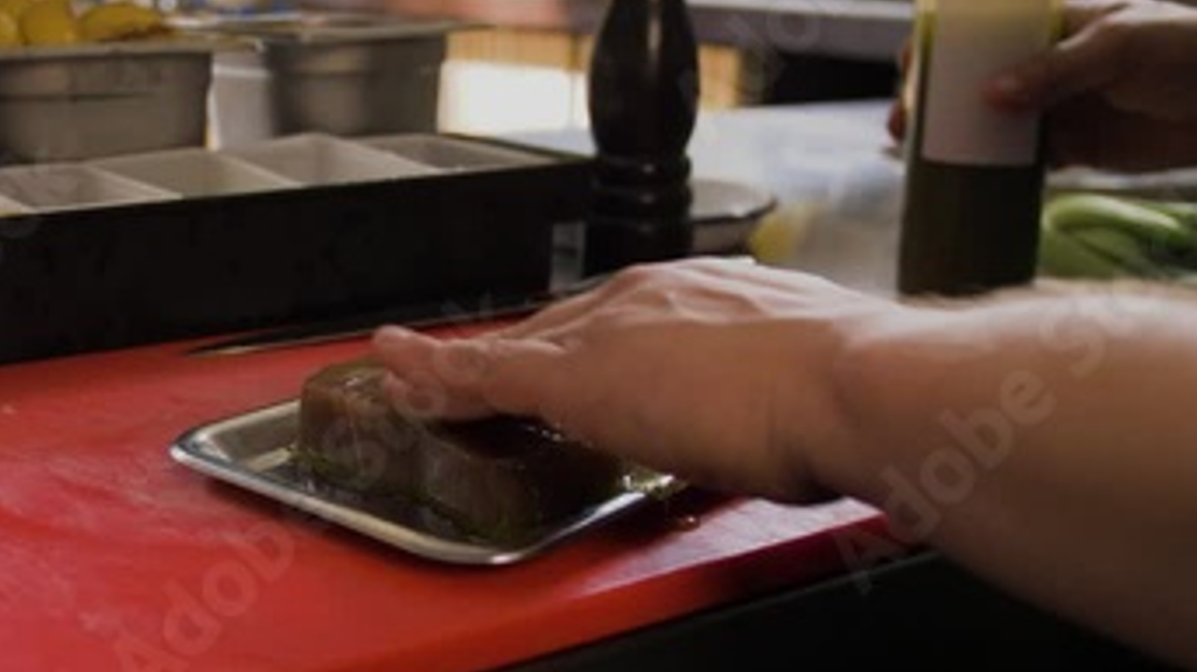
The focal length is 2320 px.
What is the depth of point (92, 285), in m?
1.14
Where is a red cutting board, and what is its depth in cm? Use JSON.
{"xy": [117, 586], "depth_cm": 86.8}
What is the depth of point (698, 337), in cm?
88.7
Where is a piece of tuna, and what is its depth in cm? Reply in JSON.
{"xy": [449, 460], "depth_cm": 91.6}
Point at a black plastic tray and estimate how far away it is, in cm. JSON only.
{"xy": [47, 274], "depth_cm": 112.2}
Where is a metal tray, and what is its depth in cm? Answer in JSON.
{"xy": [372, 516], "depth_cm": 91.2}
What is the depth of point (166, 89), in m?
1.26
